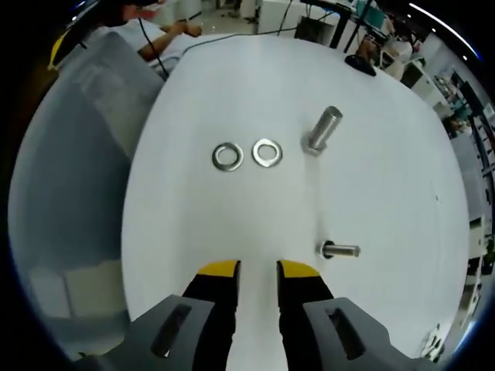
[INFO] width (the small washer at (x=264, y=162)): 1.4 inches
